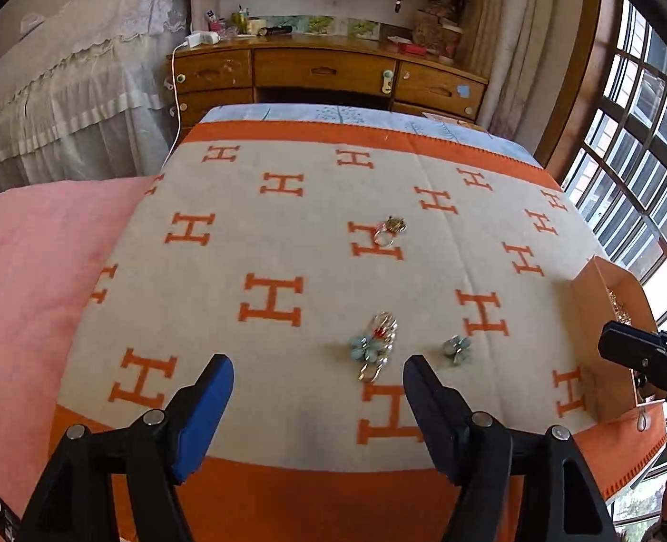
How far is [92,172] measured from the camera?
966 mm

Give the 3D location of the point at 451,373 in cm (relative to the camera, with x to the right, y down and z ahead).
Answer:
(8.5, 7.2, 18.9)

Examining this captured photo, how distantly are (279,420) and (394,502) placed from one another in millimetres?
89

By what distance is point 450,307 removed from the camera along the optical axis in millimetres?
225

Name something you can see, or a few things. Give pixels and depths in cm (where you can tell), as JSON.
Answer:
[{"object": "separate small blue flower", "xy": [457, 348], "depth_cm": 20.0}, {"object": "ring", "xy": [390, 231]}, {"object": "bed", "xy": [6, 295]}]

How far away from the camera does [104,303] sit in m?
0.192

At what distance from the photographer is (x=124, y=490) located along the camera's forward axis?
109 millimetres

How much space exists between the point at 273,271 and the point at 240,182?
0.442 feet

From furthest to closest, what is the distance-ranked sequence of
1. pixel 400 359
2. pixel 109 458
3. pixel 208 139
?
pixel 208 139
pixel 400 359
pixel 109 458

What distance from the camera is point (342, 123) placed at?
42.9cm

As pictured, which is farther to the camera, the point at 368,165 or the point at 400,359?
the point at 368,165

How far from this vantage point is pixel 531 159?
0.480 m

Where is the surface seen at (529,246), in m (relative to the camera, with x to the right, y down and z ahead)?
(0.232, -0.031, 0.290)

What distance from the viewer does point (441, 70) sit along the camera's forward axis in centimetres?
79.4

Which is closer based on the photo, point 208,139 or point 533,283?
point 533,283

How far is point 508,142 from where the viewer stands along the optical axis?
0.513 meters

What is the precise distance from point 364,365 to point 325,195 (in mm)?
183

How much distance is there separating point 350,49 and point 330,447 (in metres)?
1.054
